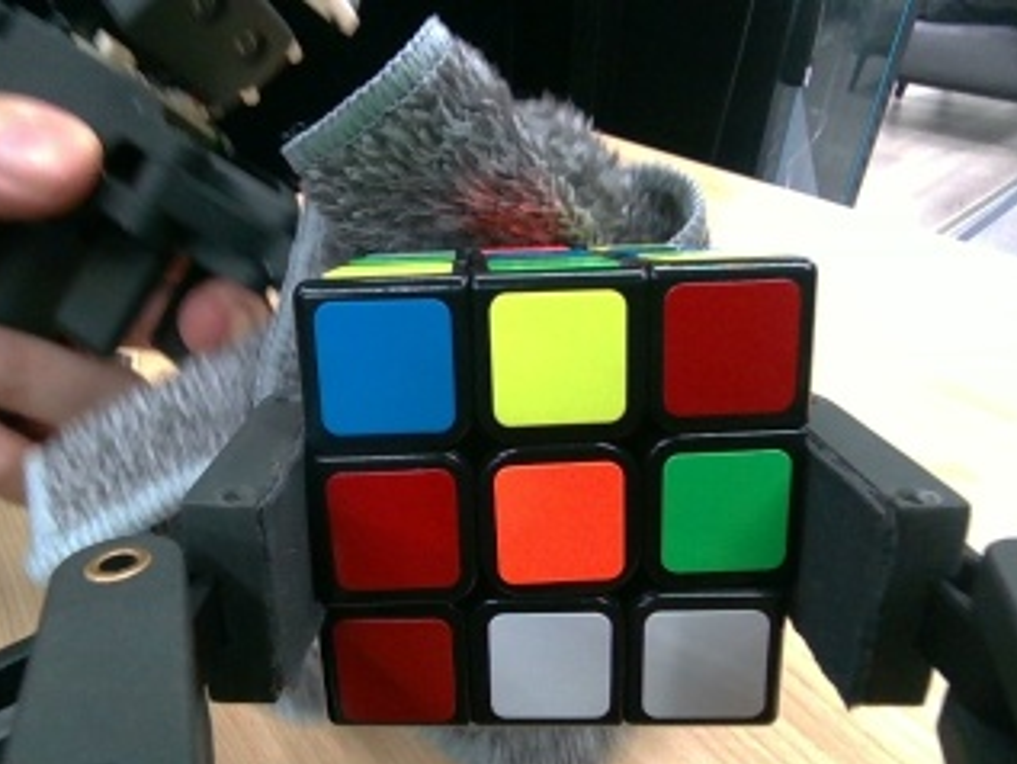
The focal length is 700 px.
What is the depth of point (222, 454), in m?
0.080
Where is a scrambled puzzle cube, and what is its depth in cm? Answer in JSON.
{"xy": [553, 499], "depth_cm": 8.3}
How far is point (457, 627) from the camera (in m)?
0.086
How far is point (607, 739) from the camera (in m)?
0.196
